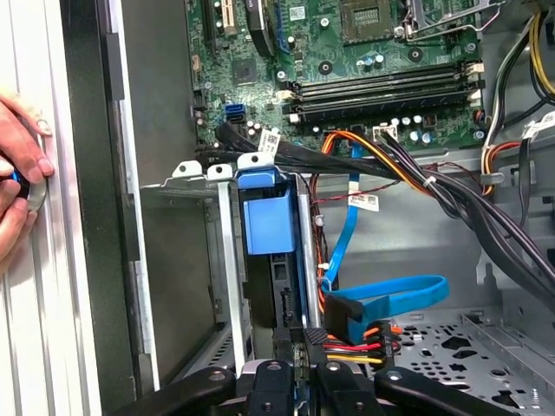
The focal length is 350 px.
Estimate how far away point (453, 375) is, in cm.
21.3
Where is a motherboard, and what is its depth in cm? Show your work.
Position in the image: (303, 69)
Endpoints: (192, 75), (479, 75)
Size in pixels = 479 − 192 = 287 px
Physical size ≈ 24.4 cm
Depth = focal length × physical size ÷ size in pixels = 350 × 24.4 ÷ 287 = 29.8 cm
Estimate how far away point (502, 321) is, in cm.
28.7
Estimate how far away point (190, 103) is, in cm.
30.2
